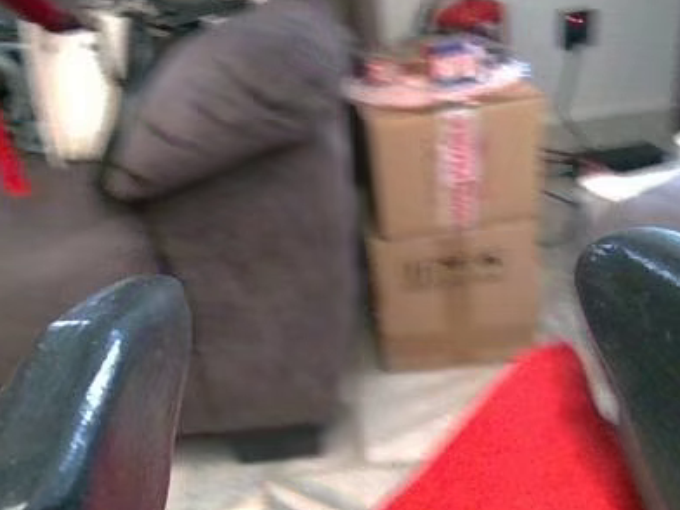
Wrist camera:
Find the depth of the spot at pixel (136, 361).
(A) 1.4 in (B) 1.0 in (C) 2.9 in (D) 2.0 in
C
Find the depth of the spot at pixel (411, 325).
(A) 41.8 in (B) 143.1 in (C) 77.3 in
A
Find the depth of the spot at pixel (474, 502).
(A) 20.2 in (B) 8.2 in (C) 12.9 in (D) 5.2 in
C
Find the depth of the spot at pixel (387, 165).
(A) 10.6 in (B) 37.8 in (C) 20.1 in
B
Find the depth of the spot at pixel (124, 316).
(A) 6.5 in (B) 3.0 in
B
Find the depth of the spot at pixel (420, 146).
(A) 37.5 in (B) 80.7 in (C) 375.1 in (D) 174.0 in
A
